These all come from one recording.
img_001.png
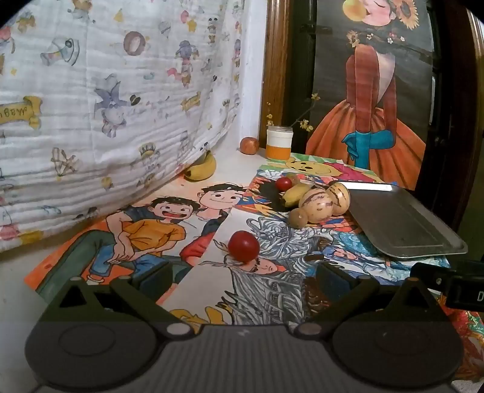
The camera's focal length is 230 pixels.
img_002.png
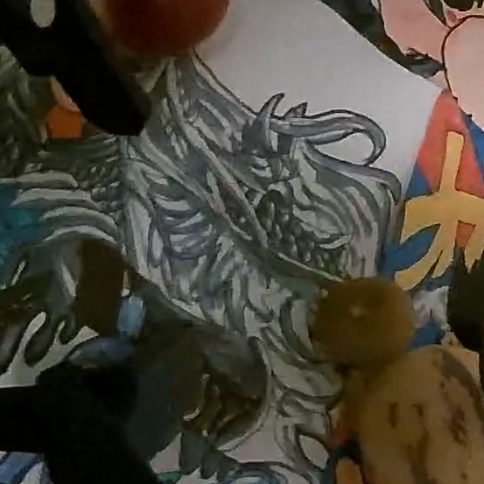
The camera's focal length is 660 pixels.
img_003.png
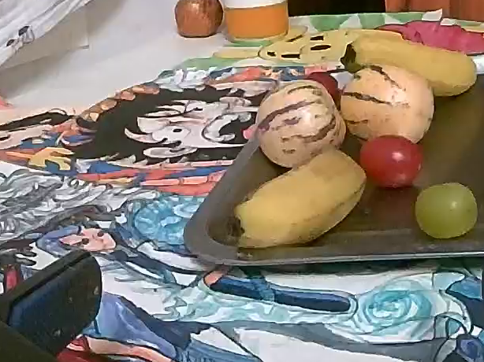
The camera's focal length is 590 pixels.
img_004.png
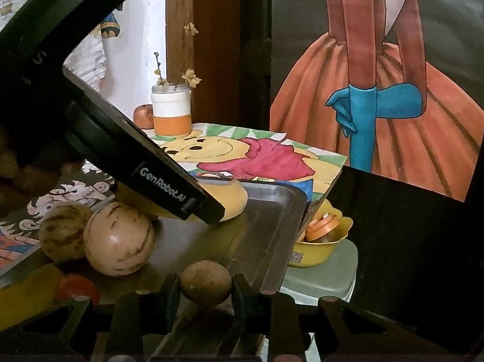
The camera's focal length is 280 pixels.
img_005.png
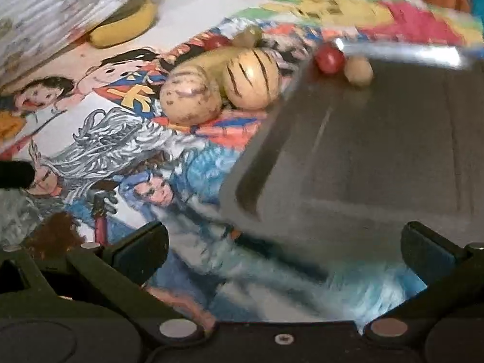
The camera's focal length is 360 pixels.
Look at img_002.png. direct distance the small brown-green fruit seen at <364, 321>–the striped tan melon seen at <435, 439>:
1.5 inches.
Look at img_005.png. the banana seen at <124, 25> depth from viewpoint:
18.0 inches.
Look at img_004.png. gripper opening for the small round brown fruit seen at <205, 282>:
1.0 inches.
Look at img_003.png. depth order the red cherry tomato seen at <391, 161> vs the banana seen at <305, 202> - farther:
The red cherry tomato.
